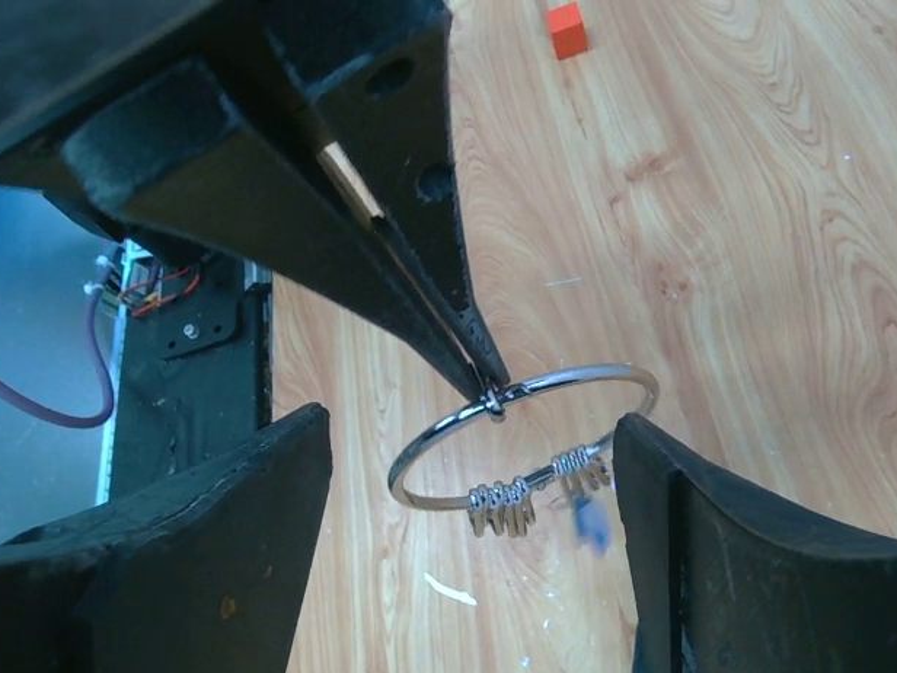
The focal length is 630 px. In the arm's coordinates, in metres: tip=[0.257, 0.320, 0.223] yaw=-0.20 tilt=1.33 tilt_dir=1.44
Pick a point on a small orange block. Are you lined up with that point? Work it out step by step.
Small orange block: pixel (568, 32)
Going straight down, the gripper lands at: (592, 545)
Offset right in the image ≈ 0.009 m, ignoring height (the point only appears left of the landing spot because of the viewpoint)
Offset up in the image ≈ 0.356 m
Image right, in the arm's axes = (cos(yaw), sin(yaw)) = (cos(-0.20), sin(-0.20)) = (0.980, -0.199)
Image up, in the arm's axes = (-sin(yaw), cos(yaw)) = (0.199, 0.980)
Move = offset right * image right + offset up * image up = 0.009 * (0.980, -0.199) + 0.356 * (0.199, 0.980) = (0.080, 0.347) m
Goal = tip + move = (0.257, 0.320) + (0.080, 0.347) = (0.337, 0.667) m
Length of the move = sqrt(0.080^2 + 0.347^2) = 0.356 m
Lined up (within 0.02 m)? 0.356 >= 0.02, so no
